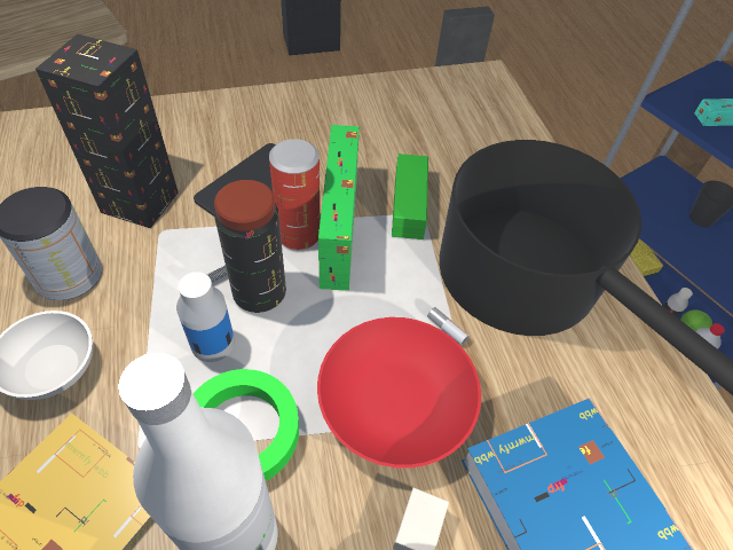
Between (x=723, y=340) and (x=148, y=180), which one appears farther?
(x=723, y=340)

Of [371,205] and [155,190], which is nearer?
[155,190]

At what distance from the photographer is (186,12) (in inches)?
103.03

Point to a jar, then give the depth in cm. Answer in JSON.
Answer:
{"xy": [251, 244], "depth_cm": 55.8}

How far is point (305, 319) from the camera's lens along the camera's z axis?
0.656 m

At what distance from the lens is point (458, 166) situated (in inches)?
32.27

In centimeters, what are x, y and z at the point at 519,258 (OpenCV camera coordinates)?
(18.8, -2.0, 72.0)

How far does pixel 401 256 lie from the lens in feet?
2.354

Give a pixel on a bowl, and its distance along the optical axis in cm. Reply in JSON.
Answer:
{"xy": [399, 392], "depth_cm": 60.4}

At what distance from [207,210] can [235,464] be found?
452mm

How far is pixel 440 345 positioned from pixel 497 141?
0.376 m

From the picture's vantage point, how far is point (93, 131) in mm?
614

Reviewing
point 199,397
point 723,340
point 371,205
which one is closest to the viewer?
point 199,397

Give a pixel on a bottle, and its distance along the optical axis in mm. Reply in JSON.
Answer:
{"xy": [204, 317], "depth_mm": 557}

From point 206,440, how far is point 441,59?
2130 mm

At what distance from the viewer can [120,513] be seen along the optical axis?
1.688ft

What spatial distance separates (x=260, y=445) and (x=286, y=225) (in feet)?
0.812

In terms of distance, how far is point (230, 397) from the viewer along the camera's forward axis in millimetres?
592

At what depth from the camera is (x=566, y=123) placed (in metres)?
2.279

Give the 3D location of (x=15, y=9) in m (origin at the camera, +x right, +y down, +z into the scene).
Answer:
(-1.037, -0.783, 1.734)
